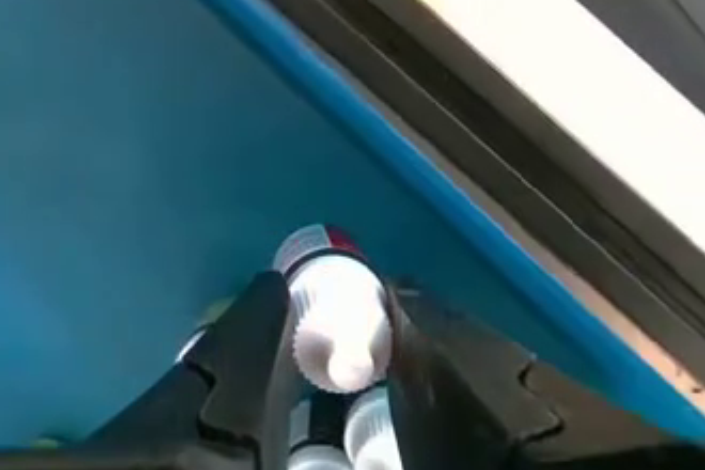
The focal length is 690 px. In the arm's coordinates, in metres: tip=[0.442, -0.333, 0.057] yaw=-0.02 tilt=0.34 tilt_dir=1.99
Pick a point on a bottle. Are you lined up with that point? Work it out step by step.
Bottle: pixel (342, 332)
Spot straight below the gripper: (340, 299)
Offset right in the image ≈ 0.002 m
Offset up in the image ≈ -0.001 m
Image right, in the arm's axes = (cos(yaw), sin(yaw)) = (cos(-0.02), sin(-0.02)) = (1.000, -0.020)
Image up, in the arm's axes = (-sin(yaw), cos(yaw)) = (0.020, 1.000)
Move = offset right × image right + offset up × image up = 0.002 × (1.000, -0.020) + (-0.001) × (0.020, 1.000) = (0.002, -0.001) m
Goal = tip + move = (0.442, -0.333) + (0.002, -0.001) = (0.444, -0.334) m
Distance to move = √(0.002² + (-0.001)²) = 0.002 m
Lined up (within 0.02 m)? 0.002 < 0.02, so yes
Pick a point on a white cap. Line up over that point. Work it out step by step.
White cap: pixel (372, 439)
Spot straight below the gripper: (340, 299)
Offset right in the image ≈ 0.005 m
Offset up in the image ≈ -0.022 m
Image right, in the arm's axes = (cos(yaw), sin(yaw)) = (cos(-0.02), sin(-0.02)) = (1.000, -0.020)
Image up, in the arm's axes = (-sin(yaw), cos(yaw)) = (0.020, 1.000)
Move = offset right × image right + offset up × image up = 0.005 × (1.000, -0.020) + (-0.022) × (0.020, 1.000) = (0.005, -0.022) m
Goal = tip + move = (0.442, -0.333) + (0.005, -0.022) = (0.447, -0.355) m
Distance to move = √(0.005² + (-0.022)²) = 0.023 m
Lined up before moving (within 0.02 m)? 0.023 ≥ 0.02, so no
